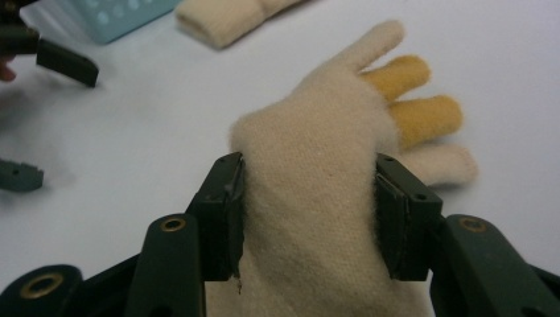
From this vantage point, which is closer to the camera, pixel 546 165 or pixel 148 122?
pixel 546 165

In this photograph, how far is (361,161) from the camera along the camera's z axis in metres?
0.090

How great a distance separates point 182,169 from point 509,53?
23.8cm

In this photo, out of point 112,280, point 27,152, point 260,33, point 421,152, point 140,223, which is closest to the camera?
point 112,280

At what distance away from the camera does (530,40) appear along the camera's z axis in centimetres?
20.8

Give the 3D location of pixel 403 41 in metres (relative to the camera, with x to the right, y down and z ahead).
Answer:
(0.096, -0.091, 0.222)

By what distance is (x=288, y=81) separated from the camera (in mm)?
209

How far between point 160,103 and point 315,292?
18.2cm

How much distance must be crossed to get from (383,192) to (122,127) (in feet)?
0.612

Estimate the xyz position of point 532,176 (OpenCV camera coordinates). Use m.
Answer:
(0.130, 0.009, 0.147)

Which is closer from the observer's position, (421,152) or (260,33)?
(421,152)

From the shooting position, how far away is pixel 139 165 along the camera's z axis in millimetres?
180

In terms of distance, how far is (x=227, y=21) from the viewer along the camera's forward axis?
235 millimetres

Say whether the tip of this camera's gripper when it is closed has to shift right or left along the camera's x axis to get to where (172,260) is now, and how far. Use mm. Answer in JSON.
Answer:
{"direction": "left", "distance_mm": 30}

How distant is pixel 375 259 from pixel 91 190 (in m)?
0.169

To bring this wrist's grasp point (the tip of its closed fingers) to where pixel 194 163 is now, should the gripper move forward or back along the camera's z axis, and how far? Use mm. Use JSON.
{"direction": "forward", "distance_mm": 65}

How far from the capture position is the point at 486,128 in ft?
0.548

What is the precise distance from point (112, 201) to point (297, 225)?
13.4 cm

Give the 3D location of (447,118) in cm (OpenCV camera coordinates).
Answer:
(8.4, -2.0, 14.3)

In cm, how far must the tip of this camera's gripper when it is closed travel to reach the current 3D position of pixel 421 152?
6.0

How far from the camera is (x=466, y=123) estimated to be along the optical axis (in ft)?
0.560

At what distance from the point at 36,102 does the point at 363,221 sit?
267mm

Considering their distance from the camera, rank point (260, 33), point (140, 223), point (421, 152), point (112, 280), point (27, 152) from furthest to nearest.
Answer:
point (260, 33) > point (27, 152) > point (140, 223) > point (421, 152) > point (112, 280)

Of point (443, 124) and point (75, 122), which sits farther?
point (75, 122)

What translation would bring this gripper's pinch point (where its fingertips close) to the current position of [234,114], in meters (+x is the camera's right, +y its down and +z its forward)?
(-0.040, -0.037, 0.084)

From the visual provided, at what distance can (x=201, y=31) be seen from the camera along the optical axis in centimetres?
24.9

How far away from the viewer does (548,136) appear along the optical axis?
16.0 cm
